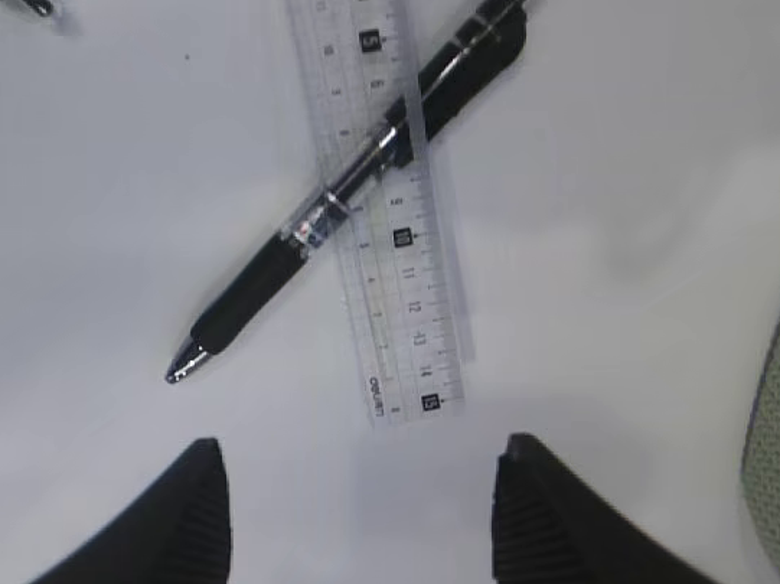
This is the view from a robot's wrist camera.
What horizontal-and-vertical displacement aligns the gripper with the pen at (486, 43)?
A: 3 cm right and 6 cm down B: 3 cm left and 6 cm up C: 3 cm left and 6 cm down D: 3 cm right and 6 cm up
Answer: D
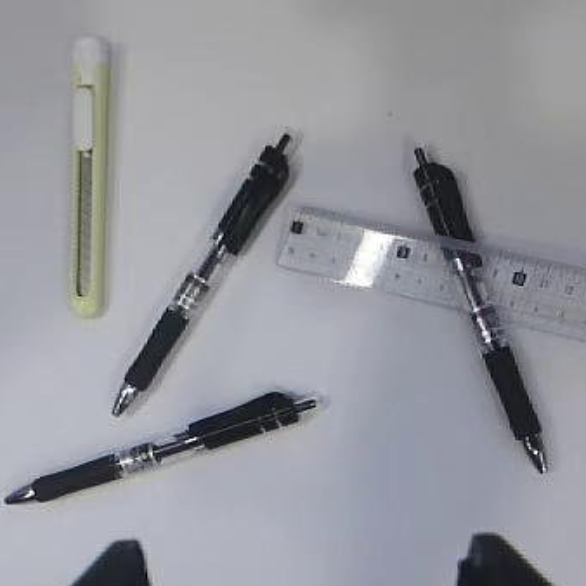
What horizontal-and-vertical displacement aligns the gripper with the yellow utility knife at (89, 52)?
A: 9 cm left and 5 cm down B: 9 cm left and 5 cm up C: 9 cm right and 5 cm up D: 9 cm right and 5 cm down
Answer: B
